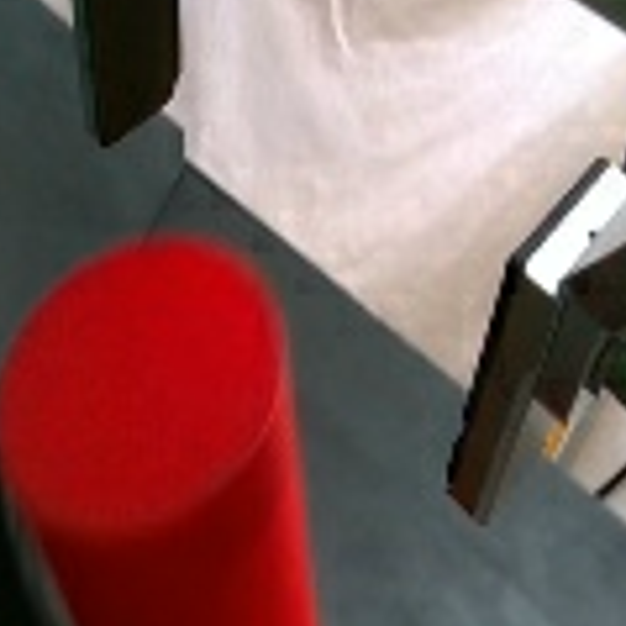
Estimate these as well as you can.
Q1. From where this photo was taken, how far away is pixel (28, 181)?
A. 499mm B. 339mm
A1. A.

Q2. How do pixel (223, 597) and pixel (376, 18) compare, which is closer to the camera?
A. pixel (223, 597) B. pixel (376, 18)
A2. A.

Q3. Checking: how far is pixel (134, 544) from my camera right now?
A. 255mm B. 118mm C. 54mm
A3. B.

Q4. I'm trying to tell which is farther from the camera, pixel (239, 176) or pixel (291, 581).
A. pixel (239, 176) B. pixel (291, 581)
A4. A.

Q5. Estimate the distance between the camera and pixel (260, 339).
A. 243mm B. 136mm
A5. B.

